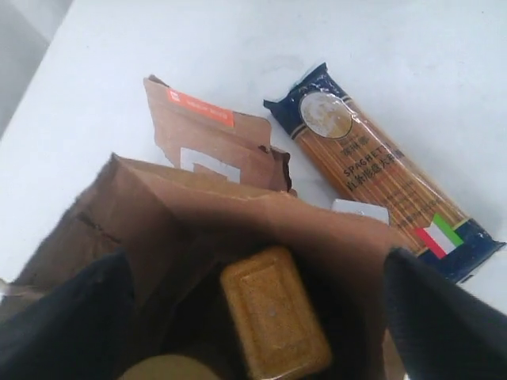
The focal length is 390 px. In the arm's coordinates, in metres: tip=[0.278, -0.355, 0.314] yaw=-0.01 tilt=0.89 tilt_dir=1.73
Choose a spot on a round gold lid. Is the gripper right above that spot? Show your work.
Round gold lid: pixel (167, 368)
Where the gripper would land: (302, 336)
Error right in the image ≈ -0.083 m
Error up in the image ≈ -0.017 m
Image right, in the arm's axes = (cos(yaw), sin(yaw)) = (cos(-0.01), sin(-0.01)) = (1.000, -0.010)
Image up, in the arm's axes = (-sin(yaw), cos(yaw)) = (0.010, 1.000)
Move = error right · image right + error up · image up = -0.083 · (1.000, -0.010) + (-0.017) · (0.010, 1.000) = (-0.083, -0.016) m
New position = tip + move = (0.278, -0.355) + (-0.083, -0.016) = (0.195, -0.371) m
Length of the move = √((-0.083)² + (-0.016)²) = 0.085 m
Lined up (within 0.02 m)? 0.085 ≥ 0.02, so no
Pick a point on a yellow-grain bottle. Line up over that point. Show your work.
Yellow-grain bottle: pixel (273, 313)
Where the gripper would land: (302, 336)
Error right in the image ≈ -0.017 m
Error up in the image ≈ 0.014 m
Image right, in the arm's axes = (cos(yaw), sin(yaw)) = (cos(-0.01), sin(-0.01)) = (1.000, -0.010)
Image up, in the arm's axes = (-sin(yaw), cos(yaw)) = (0.010, 1.000)
Move = error right · image right + error up · image up = -0.017 · (1.000, -0.010) + 0.014 · (0.010, 1.000) = (-0.017, 0.014) m
New position = tip + move = (0.278, -0.355) + (-0.017, 0.014) = (0.261, -0.341) m
Length of the move = √((-0.017)² + 0.014²) = 0.022 m
Already lined up (within 0.02 m)? 0.022 ≥ 0.02, so no
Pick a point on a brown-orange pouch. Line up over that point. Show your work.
Brown-orange pouch: pixel (215, 146)
Where the gripper would land: (302, 336)
Error right in the image ≈ -0.069 m
Error up in the image ≈ 0.159 m
Image right, in the arm's axes = (cos(yaw), sin(yaw)) = (cos(-0.01), sin(-0.01)) = (1.000, -0.010)
Image up, in the arm's axes = (-sin(yaw), cos(yaw)) = (0.010, 1.000)
Move = error right · image right + error up · image up = -0.069 · (1.000, -0.010) + 0.159 · (0.010, 1.000) = (-0.067, 0.160) m
New position = tip + move = (0.278, -0.355) + (-0.067, 0.160) = (0.211, -0.195) m
Length of the move = √((-0.067)² + 0.160²) = 0.173 m
Already lined up (within 0.02 m)? 0.173 ≥ 0.02, so no
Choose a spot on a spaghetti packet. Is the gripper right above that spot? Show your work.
Spaghetti packet: pixel (380, 169)
Where the gripper would land: (302, 336)
Error right in the image ≈ 0.083 m
Error up in the image ≈ 0.179 m
Image right, in the arm's axes = (cos(yaw), sin(yaw)) = (cos(-0.01), sin(-0.01)) = (1.000, -0.010)
Image up, in the arm's axes = (-sin(yaw), cos(yaw)) = (0.010, 1.000)
Move = error right · image right + error up · image up = 0.083 · (1.000, -0.010) + 0.179 · (0.010, 1.000) = (0.085, 0.178) m
New position = tip + move = (0.278, -0.355) + (0.085, 0.178) = (0.363, -0.177) m
Length of the move = √(0.085² + 0.178²) = 0.197 m
Lined up (within 0.02 m)? 0.197 ≥ 0.02, so no
